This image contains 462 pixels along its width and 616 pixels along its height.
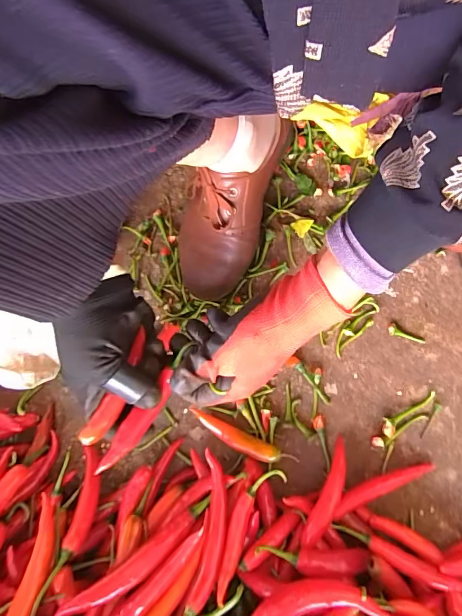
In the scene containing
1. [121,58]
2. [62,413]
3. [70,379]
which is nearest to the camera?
[121,58]

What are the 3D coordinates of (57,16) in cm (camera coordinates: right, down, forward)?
(-5.1, -8.8, 11.7)

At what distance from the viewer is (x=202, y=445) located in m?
0.46

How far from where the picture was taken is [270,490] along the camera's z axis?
0.42 m

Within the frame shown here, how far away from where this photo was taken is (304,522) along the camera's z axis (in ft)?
1.31

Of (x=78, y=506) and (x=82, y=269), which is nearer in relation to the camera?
(x=82, y=269)

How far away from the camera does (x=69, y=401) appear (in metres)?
0.49

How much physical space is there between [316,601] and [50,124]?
1.197ft

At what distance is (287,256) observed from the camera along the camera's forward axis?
1.514ft

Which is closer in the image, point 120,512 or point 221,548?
point 221,548

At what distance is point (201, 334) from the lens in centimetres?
40.4

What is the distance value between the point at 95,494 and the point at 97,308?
20.0 centimetres

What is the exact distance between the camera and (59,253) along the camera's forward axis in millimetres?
257

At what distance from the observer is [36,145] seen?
0.14 meters

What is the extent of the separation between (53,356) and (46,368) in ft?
0.04

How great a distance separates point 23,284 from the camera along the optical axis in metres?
0.25

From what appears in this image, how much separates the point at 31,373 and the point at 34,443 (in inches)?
3.19

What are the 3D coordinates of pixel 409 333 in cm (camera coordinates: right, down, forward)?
(19.3, 2.4, 42.4)

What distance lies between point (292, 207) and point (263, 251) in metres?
0.06

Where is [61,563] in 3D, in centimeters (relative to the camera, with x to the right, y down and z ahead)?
(-13.4, 20.3, 40.7)

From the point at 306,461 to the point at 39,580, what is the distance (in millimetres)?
239

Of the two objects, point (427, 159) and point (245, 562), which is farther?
point (245, 562)

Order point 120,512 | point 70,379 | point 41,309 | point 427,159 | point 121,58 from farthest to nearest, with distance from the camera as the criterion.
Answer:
1. point 120,512
2. point 70,379
3. point 41,309
4. point 427,159
5. point 121,58
